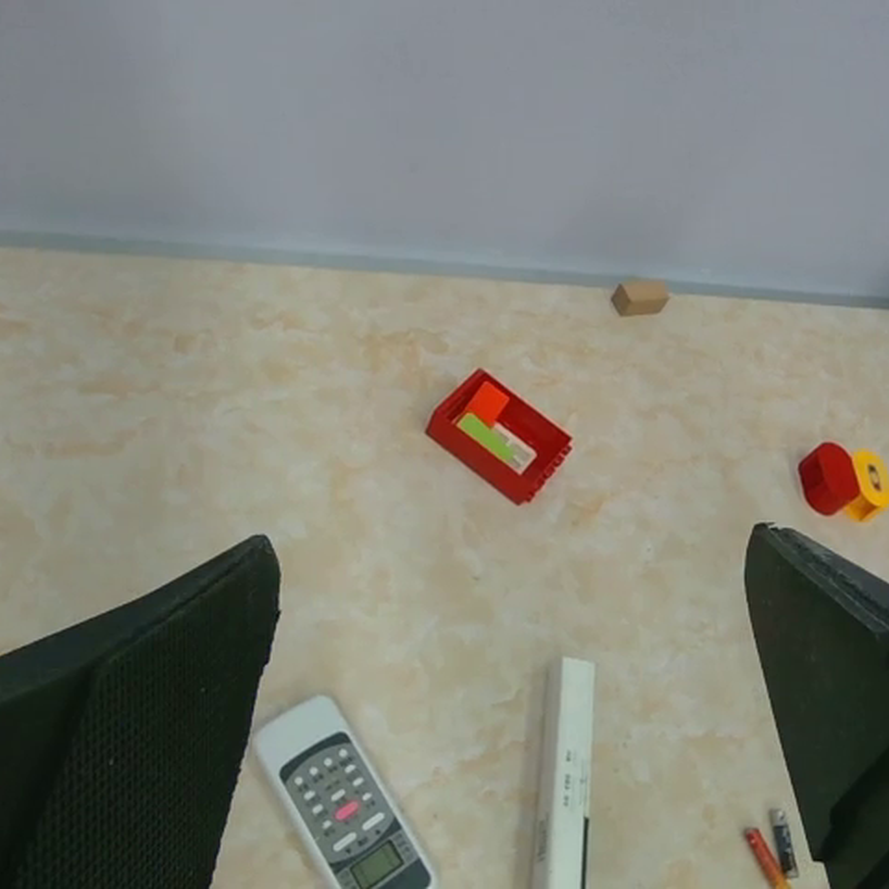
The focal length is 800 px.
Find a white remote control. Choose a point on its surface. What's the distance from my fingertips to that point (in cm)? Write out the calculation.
Where the fingertips would meet: pixel (522, 548), depth ≈ 14.9 cm
White remote control: pixel (360, 838), depth ≈ 45.2 cm
Forward = object depth − fingertip depth = 45.2 − 14.9 = 30.3 cm
Right of the fingertips ≈ -9.2 cm
Down from the fingertips ≈ 20.4 cm
Distance = √(forward² + right² + down²) = √(30.3² + (-9.2)² + 20.4²) = 37.7 cm
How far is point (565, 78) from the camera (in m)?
0.638
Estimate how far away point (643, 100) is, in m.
0.675
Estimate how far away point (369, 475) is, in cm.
60.8
